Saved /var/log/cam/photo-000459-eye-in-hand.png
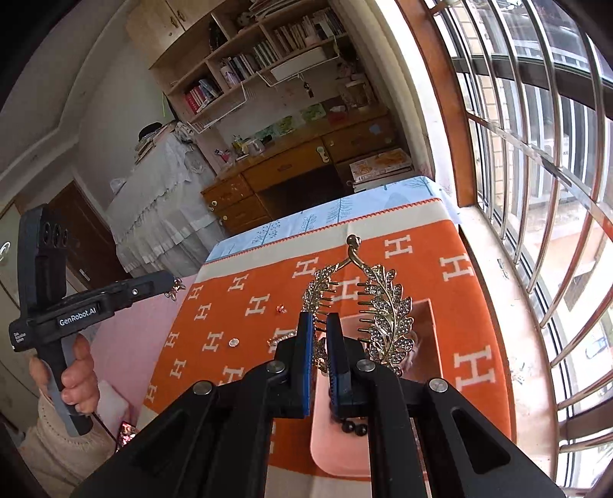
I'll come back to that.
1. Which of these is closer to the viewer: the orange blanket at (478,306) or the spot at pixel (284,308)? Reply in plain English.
Pretty sure it's the orange blanket at (478,306).
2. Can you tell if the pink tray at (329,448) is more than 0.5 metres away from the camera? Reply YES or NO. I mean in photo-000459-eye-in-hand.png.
NO.
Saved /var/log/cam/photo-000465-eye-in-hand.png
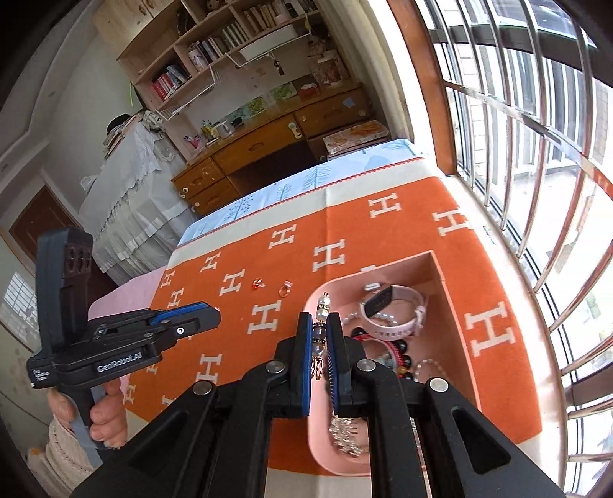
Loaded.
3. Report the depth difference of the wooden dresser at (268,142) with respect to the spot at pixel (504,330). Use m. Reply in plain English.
About 0.877 metres further away.
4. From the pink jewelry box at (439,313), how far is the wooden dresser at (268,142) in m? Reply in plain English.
approx 1.122 metres
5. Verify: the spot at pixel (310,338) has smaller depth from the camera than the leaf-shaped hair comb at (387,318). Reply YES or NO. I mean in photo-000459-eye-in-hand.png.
YES.
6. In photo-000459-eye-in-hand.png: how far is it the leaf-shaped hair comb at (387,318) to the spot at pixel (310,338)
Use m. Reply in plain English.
Looks like 0.067 metres.
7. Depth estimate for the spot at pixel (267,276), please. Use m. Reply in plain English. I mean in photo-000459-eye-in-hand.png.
0.480 metres or so.
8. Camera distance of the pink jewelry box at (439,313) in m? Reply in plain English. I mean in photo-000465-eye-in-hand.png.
Approximately 0.204 metres.
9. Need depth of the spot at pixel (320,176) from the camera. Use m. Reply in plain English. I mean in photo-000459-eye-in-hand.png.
1.256 metres.
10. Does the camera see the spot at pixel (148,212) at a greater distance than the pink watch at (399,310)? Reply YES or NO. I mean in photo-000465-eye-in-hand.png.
YES.
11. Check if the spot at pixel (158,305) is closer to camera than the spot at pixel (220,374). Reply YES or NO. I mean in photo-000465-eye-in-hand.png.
NO.
